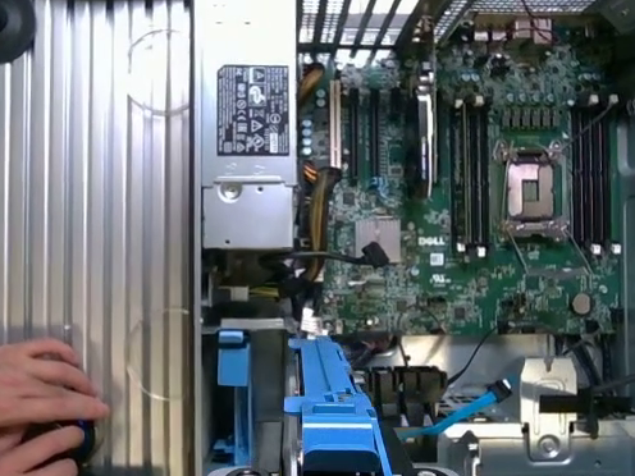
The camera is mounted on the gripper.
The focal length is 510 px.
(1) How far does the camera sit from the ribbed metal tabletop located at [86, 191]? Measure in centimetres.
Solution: approx. 51.2 cm
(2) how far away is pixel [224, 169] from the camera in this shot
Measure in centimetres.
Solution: approx. 34.9 cm
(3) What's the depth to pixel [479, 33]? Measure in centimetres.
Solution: approx. 50.6 cm
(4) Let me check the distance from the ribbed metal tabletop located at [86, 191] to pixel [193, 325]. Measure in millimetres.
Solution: approx. 256 mm
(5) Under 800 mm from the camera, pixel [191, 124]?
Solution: yes
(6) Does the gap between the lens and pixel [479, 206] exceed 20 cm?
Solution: yes
